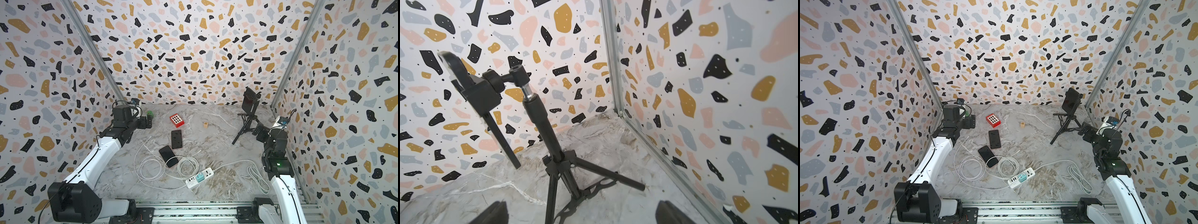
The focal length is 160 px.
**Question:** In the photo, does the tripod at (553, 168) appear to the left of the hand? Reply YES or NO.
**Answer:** YES

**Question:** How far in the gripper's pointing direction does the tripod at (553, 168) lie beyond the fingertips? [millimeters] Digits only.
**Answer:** 158

